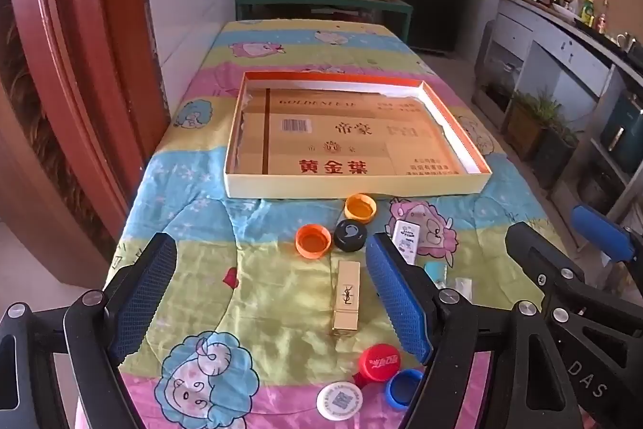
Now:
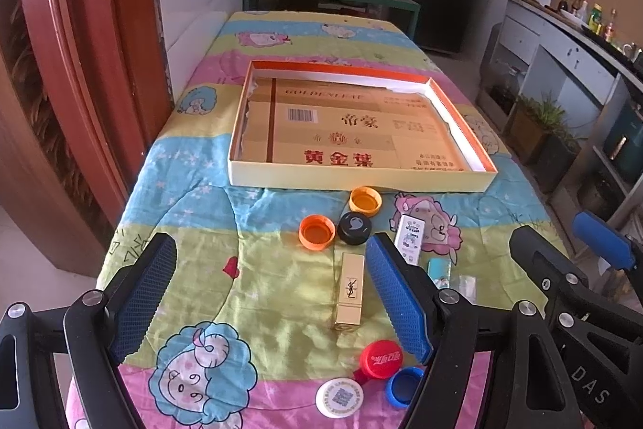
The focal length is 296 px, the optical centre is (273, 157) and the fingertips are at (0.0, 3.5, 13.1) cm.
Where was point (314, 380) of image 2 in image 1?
[314, 385]
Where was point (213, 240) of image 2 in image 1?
[212, 252]
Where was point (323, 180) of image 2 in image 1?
[319, 188]
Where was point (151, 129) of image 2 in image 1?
[148, 145]
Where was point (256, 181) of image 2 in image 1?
[252, 193]
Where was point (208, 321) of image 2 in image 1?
[209, 330]
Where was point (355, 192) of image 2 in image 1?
[350, 200]
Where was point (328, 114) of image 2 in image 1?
[322, 123]
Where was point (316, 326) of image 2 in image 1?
[315, 332]
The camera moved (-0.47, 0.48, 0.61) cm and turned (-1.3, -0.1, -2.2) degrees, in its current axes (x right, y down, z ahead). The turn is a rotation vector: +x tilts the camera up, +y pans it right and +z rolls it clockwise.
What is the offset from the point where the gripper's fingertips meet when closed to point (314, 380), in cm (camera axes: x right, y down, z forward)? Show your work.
In image 1: (314, 385)
Lens distortion: too large to triangulate
Depth by eye ≈ 15.6 cm
Right of the camera ≈ 2.8 cm
Down from the camera ≈ 15.0 cm
Offset = (right, down, depth) - fingertips = (2.8, 15.0, 15.6) - (0.0, 3.5, 13.1) = (2.8, 11.5, 2.5) cm
Between the fingers? no
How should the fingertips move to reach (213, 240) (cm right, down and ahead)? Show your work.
In image 1: (212, 252)
Lens distortion: small
With the camera's turn undone = (212, 252) rotated by (1.3, 0.1, 2.2) degrees = (210, 242)
Disparity in x = 210 - 213 = -3 px, too small to triangulate
Depth by eye ≈ 23.9 cm
Right of the camera ≈ -5.0 cm
Down from the camera ≈ 7.0 cm
Offset = (right, down, depth) - fingertips = (-5.0, 7.0, 23.9) - (0.0, 3.5, 13.1) = (-5.0, 3.5, 10.8) cm
Between the fingers? no
